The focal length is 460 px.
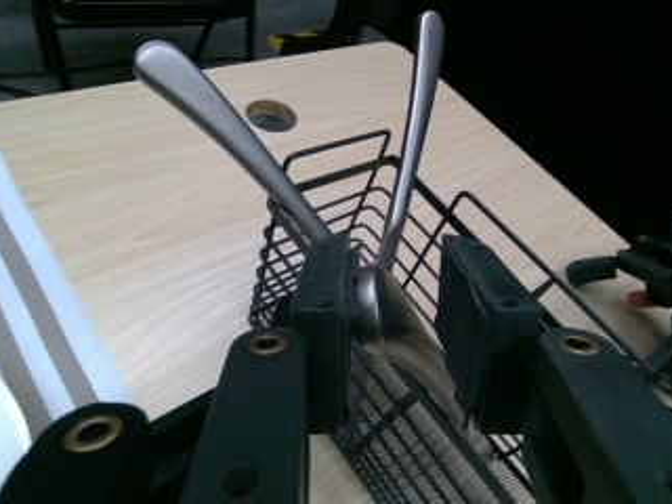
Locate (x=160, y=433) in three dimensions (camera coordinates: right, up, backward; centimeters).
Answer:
(-2.4, -2.4, -6.2)

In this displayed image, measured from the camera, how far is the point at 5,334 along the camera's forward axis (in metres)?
0.268

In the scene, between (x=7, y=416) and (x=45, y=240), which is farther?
(x=45, y=240)

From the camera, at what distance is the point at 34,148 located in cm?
35.4

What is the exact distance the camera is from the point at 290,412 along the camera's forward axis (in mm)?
57

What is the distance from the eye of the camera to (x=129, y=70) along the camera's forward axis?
141.6 centimetres

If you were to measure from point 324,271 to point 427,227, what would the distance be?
1.065 feet

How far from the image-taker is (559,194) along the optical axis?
1.578 ft

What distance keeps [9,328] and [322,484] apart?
0.659 ft

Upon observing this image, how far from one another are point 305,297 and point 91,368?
0.781 ft

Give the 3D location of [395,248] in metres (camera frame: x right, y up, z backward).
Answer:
(0.031, 0.002, -0.231)

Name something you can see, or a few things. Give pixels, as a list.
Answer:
- spoon (391, 305)

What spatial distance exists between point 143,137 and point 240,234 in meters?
0.126

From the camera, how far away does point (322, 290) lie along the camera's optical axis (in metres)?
0.082

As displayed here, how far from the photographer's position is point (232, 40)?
5.378 feet

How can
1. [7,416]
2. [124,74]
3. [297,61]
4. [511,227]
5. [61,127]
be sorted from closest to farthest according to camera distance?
[7,416]
[61,127]
[511,227]
[297,61]
[124,74]

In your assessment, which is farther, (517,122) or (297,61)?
(517,122)

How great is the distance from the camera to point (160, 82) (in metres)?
0.163
